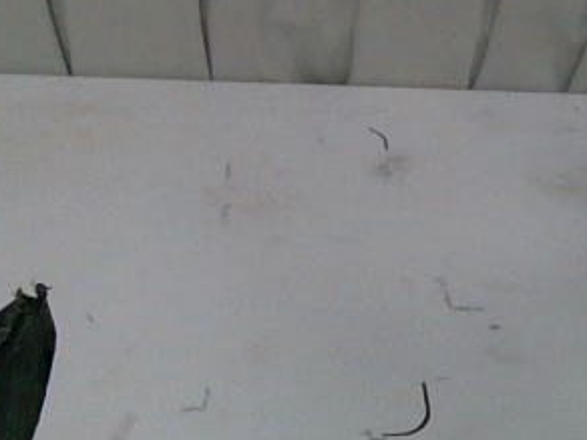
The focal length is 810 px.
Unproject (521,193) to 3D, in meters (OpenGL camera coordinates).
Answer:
(0.164, 0.019, -0.576)

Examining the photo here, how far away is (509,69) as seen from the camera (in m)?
0.680

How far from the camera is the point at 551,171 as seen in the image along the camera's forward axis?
601 millimetres

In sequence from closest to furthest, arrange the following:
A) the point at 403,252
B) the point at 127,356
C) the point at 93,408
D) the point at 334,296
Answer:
the point at 93,408, the point at 127,356, the point at 334,296, the point at 403,252

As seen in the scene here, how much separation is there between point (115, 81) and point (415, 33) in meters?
0.260

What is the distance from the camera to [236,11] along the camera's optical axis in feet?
2.108

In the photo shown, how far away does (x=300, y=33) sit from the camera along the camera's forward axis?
659mm

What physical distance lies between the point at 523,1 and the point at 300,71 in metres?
0.195

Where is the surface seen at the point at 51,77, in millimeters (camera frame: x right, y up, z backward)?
(-211, 125, -690)

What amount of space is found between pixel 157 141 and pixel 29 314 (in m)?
0.529

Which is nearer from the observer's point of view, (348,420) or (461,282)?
(348,420)

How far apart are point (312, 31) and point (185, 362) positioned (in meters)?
0.329

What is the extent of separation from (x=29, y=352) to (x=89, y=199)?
47.3cm

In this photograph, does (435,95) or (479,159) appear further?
(435,95)

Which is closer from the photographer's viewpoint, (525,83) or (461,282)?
(461,282)

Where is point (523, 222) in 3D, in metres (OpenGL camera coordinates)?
(0.157, -0.001, -0.550)

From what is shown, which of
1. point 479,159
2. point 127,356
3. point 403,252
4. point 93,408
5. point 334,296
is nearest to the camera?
point 93,408

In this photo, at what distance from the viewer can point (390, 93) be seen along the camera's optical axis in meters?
0.689

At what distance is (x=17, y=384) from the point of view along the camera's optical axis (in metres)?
0.091

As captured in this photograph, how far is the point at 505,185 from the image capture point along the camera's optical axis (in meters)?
0.584

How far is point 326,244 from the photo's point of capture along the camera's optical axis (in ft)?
1.723

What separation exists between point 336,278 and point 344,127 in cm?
17.9

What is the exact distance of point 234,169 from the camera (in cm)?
58.8
